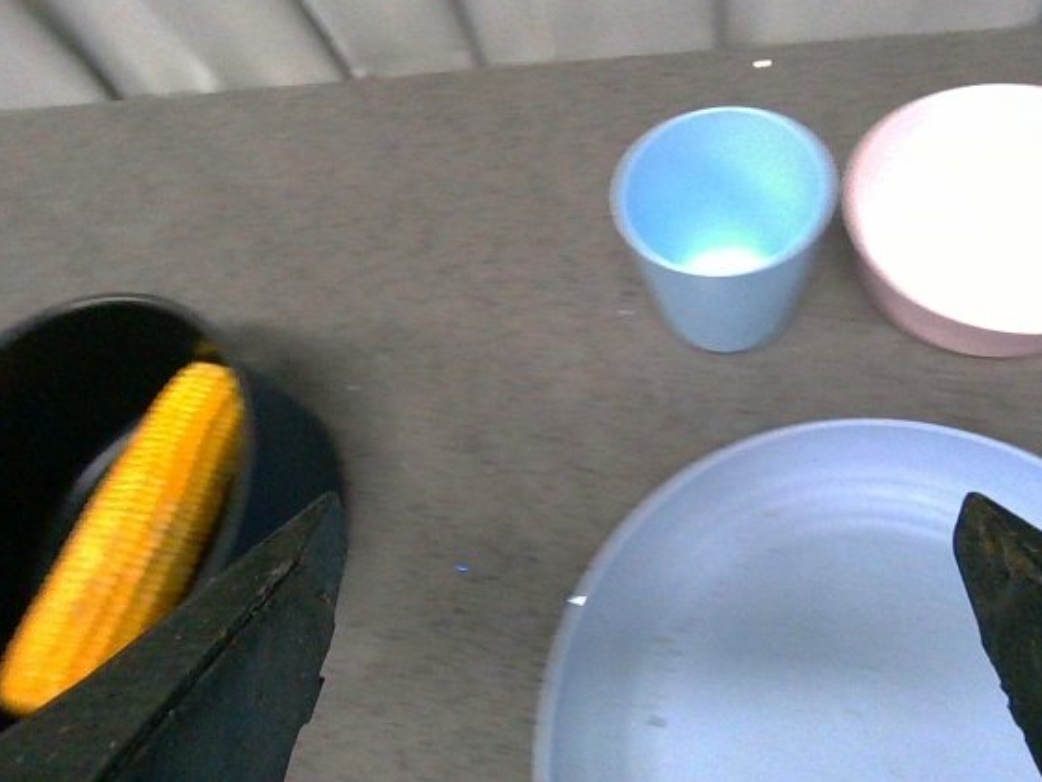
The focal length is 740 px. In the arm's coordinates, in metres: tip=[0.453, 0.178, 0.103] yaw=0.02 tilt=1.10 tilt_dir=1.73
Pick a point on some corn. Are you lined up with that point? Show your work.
Corn: pixel (123, 569)
Spot straight below the gripper: (730, 692)
Error right in the image ≈ -0.228 m
Error up in the image ≈ 0.042 m
Image right, in the arm's axes = (cos(yaw), sin(yaw)) = (cos(0.02), sin(0.02)) = (1.000, 0.020)
Image up, in the arm's axes = (-sin(yaw), cos(yaw)) = (-0.020, 1.000)
Move = error right * image right + error up * image up = -0.228 * (1.000, 0.020) + 0.042 * (-0.020, 1.000) = (-0.229, 0.037) m
Goal = tip + move = (0.453, 0.178) + (-0.229, 0.037) = (0.224, 0.215) m
Length of the move = sqrt((-0.229)^2 + 0.037^2) = 0.232 m
Lined up (within 0.02 m)? 0.232 >= 0.02, so no
